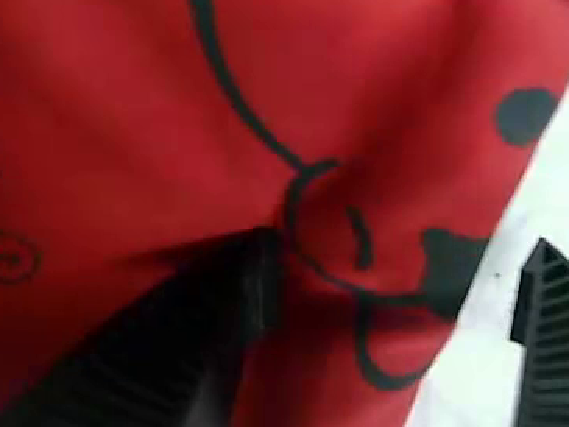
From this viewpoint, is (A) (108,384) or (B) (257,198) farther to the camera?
(B) (257,198)

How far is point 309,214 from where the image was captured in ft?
0.40

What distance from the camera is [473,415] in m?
0.15

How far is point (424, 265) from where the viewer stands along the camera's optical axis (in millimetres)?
116

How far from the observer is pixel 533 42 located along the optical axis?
0.316 feet

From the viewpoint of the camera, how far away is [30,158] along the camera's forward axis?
11.5cm

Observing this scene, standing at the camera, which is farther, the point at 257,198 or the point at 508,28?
the point at 257,198

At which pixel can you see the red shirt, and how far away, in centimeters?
[117, 61], 10.6 centimeters

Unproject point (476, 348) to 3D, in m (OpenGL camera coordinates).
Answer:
(0.039, -0.027, -0.143)

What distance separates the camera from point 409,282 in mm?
118

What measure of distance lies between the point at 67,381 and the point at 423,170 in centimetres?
5.8

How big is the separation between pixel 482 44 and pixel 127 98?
0.05 metres

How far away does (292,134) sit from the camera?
0.11 metres

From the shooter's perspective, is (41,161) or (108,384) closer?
(108,384)

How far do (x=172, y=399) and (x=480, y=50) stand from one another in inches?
2.50

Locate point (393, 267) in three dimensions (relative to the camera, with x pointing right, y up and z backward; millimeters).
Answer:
(18, -9, -118)

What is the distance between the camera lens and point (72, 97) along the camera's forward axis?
0.11 meters
